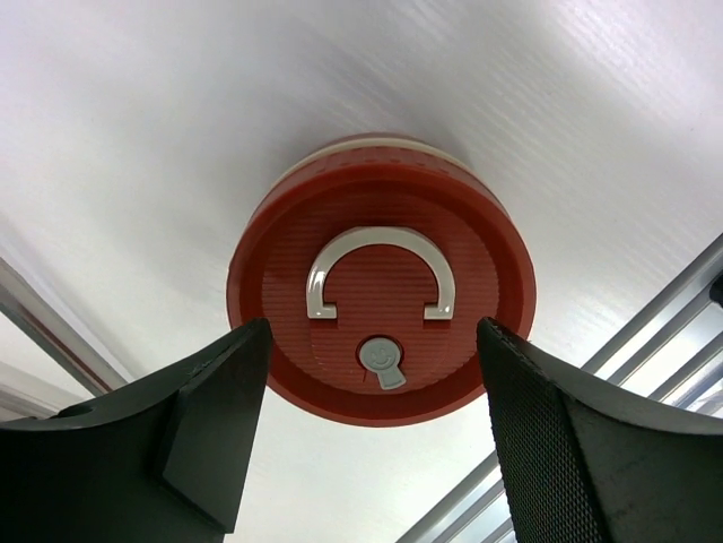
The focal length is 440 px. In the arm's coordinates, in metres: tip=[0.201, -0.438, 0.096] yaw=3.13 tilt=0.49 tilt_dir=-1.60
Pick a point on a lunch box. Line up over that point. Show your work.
Lunch box: at (381, 283)
Spot straight below the gripper: (370, 309)
Gap right in the image ≈ 0.004 m
Gap up in the image ≈ 0.011 m
Image right, in the arm's axes = (cos(yaw), sin(yaw)) = (cos(3.13), sin(3.13)) = (-1.000, 0.012)
Image up, in the arm's axes = (-sin(yaw), cos(yaw)) = (-0.012, -1.000)
Move = gap right × image right + gap up × image up = 0.004 × (-1.000, 0.012) + 0.011 × (-0.012, -1.000) = (-0.004, -0.011) m
Target = tip + move = (0.201, -0.438) + (-0.004, -0.011) = (0.197, -0.449) m
Length of the move = √((-0.004)² + (-0.011)²) = 0.012 m
Lined up before moving (within 0.02 m)? 0.012 < 0.02, so yes
